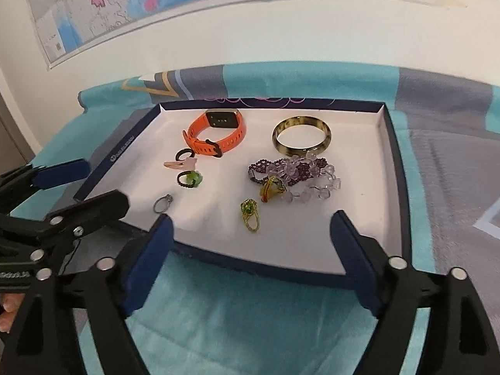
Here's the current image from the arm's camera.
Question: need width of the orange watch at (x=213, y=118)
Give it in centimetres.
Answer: 6.6 cm

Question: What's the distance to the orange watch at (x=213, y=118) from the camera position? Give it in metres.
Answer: 0.283 m

